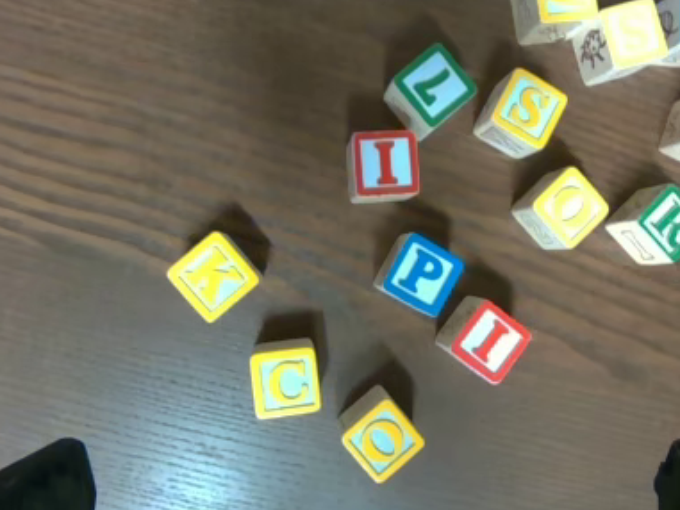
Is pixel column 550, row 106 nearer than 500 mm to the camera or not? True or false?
true

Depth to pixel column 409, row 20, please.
That's 299 mm.

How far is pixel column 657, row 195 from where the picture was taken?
About 279 mm from the camera.

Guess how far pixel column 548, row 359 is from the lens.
Approximately 303 mm.

